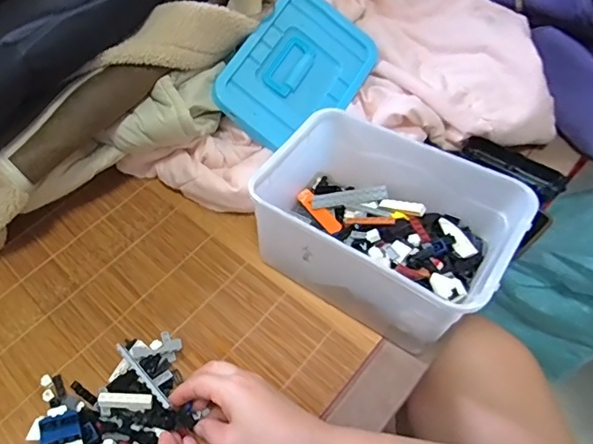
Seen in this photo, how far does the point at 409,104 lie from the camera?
0.58 meters

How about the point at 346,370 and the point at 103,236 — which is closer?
the point at 346,370

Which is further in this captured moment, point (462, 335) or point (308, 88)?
point (308, 88)

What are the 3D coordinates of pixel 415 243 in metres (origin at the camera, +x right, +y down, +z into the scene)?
(0.106, 0.020, 0.462)

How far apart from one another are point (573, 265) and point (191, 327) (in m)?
0.44

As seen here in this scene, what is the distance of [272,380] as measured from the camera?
430 mm

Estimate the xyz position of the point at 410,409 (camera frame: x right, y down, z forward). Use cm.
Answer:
(11.0, 19.1, 50.1)

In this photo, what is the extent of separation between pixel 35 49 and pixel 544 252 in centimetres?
60.2

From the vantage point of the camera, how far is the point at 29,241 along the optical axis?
1.642 ft

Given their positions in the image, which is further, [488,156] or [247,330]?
[488,156]

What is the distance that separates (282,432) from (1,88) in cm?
37.2

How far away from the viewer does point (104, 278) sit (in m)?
0.48

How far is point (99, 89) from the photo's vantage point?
45.2 centimetres

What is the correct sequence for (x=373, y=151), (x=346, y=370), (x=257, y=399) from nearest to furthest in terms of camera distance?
(x=257, y=399)
(x=346, y=370)
(x=373, y=151)

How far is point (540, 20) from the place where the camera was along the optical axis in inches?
25.26

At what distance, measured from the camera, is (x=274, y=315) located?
472 mm

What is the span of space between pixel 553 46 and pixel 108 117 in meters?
0.52

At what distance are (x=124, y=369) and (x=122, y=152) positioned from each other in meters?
0.24

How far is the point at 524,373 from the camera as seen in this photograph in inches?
19.02

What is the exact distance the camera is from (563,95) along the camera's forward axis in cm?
60.2

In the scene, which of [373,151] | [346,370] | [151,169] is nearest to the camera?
[346,370]

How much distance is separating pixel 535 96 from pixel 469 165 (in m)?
0.20

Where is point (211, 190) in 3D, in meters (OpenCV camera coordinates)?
(-0.098, -0.035, 0.514)
